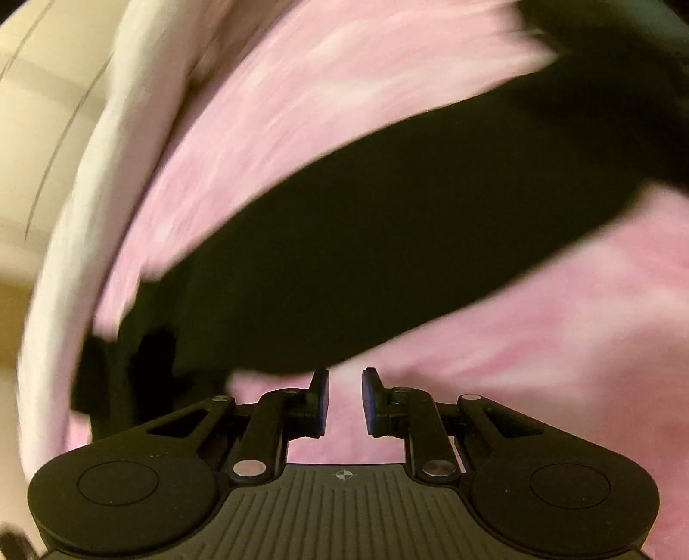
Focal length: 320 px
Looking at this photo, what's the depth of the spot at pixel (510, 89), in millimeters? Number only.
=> 174
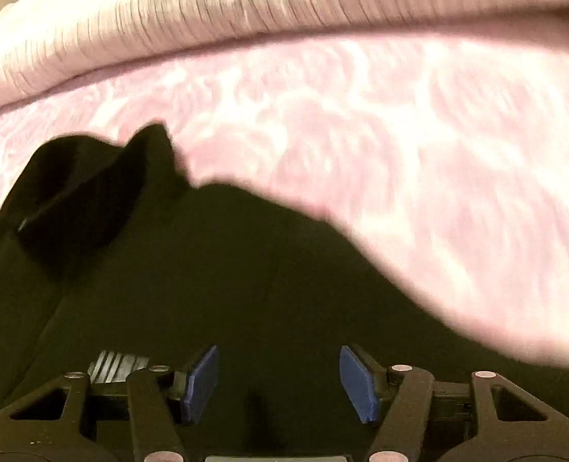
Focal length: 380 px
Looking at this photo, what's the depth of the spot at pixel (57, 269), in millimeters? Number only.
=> 314
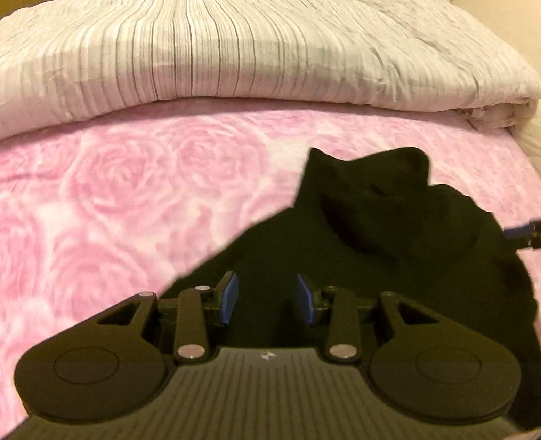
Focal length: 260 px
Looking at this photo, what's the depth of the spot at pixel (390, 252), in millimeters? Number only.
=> 238
